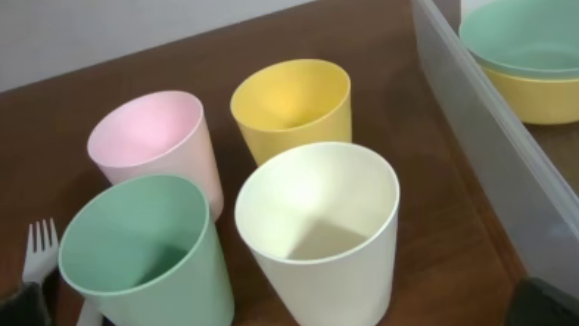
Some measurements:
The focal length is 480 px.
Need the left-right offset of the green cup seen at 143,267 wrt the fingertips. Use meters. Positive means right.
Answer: -0.086
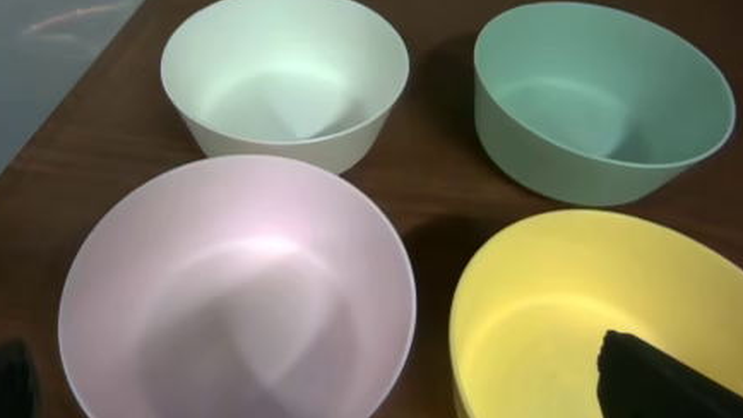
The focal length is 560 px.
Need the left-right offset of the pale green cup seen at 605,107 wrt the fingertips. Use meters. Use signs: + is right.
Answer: 0.172
